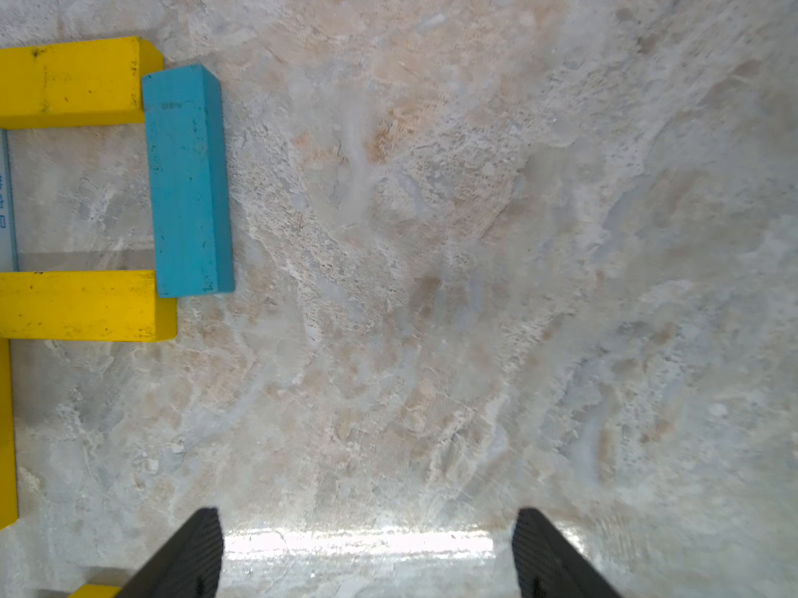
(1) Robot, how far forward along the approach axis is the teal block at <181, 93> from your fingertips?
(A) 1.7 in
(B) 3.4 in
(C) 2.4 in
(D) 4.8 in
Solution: D
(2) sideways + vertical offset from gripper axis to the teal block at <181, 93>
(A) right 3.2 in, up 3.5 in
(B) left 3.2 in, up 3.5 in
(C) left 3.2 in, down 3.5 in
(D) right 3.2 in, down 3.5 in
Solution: B
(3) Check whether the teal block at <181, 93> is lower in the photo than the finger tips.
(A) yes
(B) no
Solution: B
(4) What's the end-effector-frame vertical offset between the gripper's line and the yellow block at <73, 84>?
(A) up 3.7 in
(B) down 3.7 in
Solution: A
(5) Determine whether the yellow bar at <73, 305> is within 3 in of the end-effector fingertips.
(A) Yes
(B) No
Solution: B
